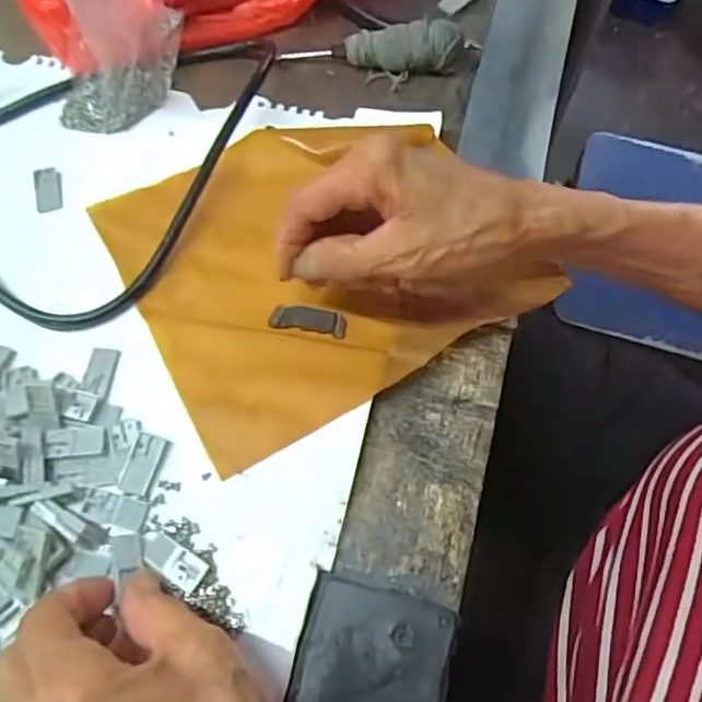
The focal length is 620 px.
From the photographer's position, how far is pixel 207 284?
1.087 feet

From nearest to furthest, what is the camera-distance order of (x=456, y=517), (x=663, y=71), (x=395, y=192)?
(x=395, y=192), (x=456, y=517), (x=663, y=71)

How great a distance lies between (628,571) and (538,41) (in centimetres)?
33.6

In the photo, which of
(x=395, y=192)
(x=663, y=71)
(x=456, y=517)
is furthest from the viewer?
(x=663, y=71)

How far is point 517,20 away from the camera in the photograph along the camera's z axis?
431 mm

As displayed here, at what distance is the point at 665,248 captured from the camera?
28.4cm

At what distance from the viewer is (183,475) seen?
28.1 centimetres

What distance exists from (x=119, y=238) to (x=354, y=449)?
174 millimetres

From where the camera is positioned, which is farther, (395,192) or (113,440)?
(113,440)

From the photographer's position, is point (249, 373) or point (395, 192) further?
point (249, 373)

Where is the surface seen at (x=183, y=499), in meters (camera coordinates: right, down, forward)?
(-0.075, 0.067, 0.278)

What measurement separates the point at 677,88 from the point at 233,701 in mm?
1620

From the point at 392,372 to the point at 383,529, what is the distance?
73 mm

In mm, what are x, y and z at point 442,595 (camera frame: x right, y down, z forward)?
(39, 104, 264)

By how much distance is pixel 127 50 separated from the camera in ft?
1.183

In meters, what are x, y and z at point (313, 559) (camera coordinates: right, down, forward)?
(-0.016, 0.090, 0.267)

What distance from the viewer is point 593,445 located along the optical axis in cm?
36.7

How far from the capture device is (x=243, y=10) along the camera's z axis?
0.423 meters

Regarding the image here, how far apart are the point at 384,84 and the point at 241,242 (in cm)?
15.1

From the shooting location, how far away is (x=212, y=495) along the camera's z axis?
0.278 m

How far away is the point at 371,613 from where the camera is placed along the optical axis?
25.1 cm

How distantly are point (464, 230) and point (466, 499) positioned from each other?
12.0cm
